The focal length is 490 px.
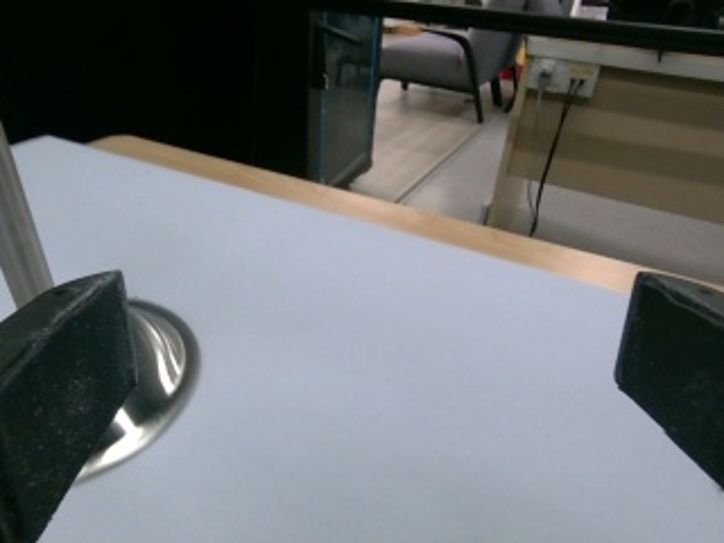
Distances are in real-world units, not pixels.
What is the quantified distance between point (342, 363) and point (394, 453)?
0.07 m

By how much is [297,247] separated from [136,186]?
0.20 meters

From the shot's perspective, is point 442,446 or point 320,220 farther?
point 320,220

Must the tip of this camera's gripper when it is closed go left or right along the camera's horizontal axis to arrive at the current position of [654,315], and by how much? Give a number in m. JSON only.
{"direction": "right", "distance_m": 0.045}

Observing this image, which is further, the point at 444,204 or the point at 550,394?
the point at 444,204

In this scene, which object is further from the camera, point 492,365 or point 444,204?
point 444,204

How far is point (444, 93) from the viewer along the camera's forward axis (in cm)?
399.4

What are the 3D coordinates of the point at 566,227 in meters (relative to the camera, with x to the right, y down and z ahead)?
(0.840, -0.181, 2.042)

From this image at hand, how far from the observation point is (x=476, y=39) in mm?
3262

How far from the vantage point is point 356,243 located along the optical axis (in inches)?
16.63

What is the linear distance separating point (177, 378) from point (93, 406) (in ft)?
0.68

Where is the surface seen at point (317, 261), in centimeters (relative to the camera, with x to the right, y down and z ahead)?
(-3.5, -0.8, 39.4)

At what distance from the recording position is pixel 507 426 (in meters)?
0.26

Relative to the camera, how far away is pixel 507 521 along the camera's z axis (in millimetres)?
219

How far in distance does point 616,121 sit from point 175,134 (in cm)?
129.3

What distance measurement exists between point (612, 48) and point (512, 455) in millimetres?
1350

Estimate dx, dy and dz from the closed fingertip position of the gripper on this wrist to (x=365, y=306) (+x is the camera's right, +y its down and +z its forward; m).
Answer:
(-0.003, 0.018, 0.235)

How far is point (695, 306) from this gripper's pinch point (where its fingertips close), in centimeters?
5.8

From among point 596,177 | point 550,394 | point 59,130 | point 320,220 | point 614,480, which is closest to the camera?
point 614,480

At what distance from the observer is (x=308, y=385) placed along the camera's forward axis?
28.0cm

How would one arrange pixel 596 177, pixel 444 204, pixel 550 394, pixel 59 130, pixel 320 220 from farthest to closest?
pixel 444 204, pixel 596 177, pixel 59 130, pixel 320 220, pixel 550 394

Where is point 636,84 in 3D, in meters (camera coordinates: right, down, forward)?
(0.718, -0.488, 1.298)

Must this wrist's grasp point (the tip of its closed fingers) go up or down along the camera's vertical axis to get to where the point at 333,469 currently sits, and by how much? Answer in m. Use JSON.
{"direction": "down", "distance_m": 0.089}

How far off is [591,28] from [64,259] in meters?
1.00

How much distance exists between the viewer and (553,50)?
1.33m

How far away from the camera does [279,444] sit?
0.803ft

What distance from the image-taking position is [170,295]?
34.5 cm
